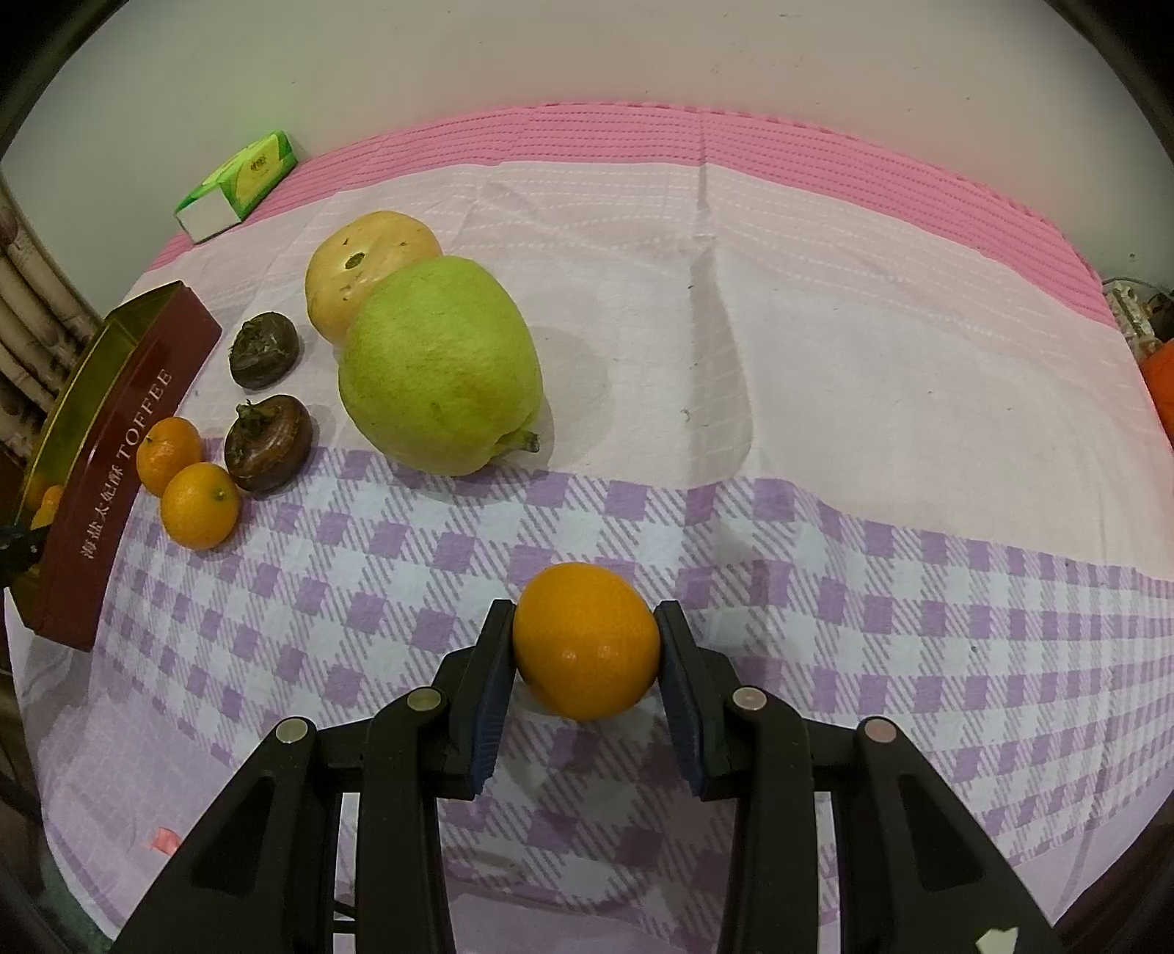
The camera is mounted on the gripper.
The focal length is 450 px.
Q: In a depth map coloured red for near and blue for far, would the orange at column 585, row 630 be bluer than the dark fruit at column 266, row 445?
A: No
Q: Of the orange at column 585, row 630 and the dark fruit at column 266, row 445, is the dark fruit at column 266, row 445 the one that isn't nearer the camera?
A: Yes
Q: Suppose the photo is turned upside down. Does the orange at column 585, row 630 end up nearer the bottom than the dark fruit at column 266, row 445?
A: No
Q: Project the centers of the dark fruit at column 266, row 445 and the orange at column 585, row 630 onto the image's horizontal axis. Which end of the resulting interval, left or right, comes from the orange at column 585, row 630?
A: Right
